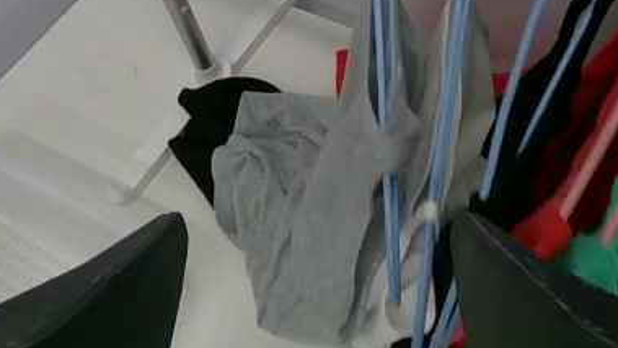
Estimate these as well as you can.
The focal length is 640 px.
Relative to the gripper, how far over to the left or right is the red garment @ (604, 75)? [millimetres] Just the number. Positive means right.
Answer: 176
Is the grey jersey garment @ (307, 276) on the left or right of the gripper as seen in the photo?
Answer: left
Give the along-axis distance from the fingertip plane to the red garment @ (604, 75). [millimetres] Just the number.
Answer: 206
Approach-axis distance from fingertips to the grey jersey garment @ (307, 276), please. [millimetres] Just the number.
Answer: 193
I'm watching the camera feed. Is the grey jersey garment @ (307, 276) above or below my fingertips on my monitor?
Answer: below
